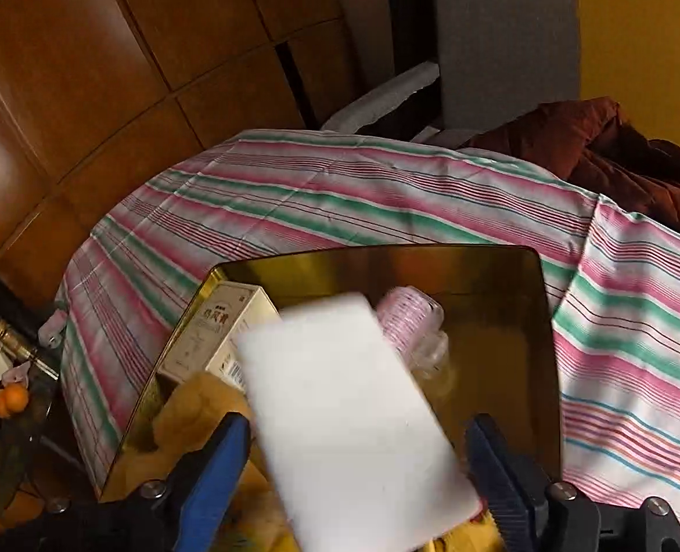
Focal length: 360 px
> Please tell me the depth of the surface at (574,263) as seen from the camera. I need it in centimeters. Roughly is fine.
26 cm
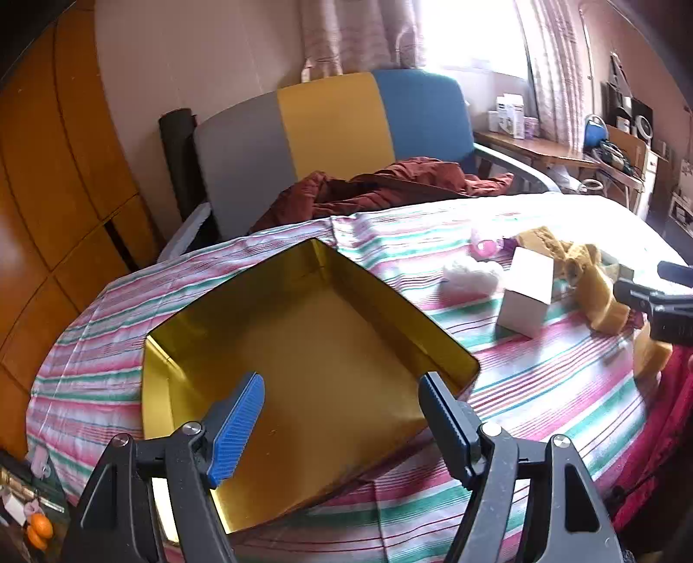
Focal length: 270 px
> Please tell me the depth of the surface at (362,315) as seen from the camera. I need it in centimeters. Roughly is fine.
31 cm
